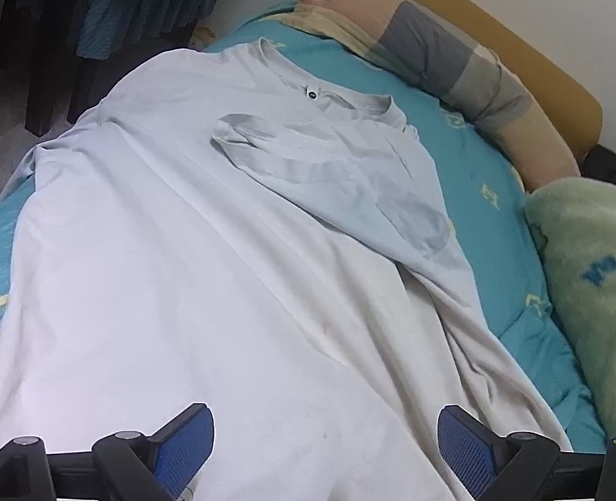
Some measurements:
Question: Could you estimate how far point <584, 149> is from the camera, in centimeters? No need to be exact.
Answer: Around 109 cm

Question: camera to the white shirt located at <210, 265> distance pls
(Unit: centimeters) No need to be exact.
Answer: Around 30 cm

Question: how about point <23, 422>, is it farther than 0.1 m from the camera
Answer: Yes

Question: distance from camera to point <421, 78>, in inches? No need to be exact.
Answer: Around 31 in

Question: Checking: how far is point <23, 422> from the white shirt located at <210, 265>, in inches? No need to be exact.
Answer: Around 6 in

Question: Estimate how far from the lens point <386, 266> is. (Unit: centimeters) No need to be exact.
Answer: Around 38 cm

